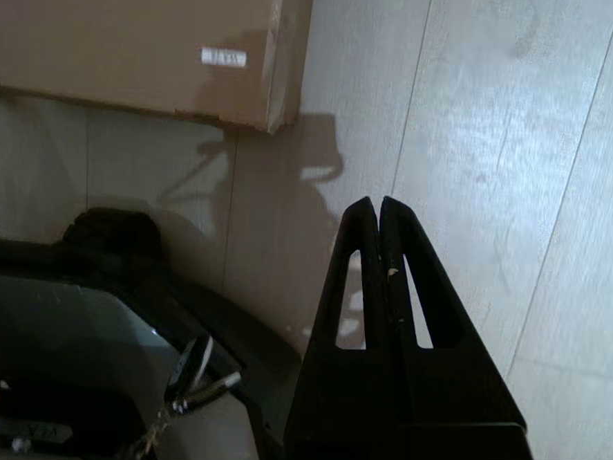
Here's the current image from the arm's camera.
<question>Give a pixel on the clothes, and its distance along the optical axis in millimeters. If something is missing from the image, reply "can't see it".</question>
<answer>can't see it</answer>
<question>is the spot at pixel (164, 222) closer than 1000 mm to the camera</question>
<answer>Yes</answer>
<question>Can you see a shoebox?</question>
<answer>Yes</answer>
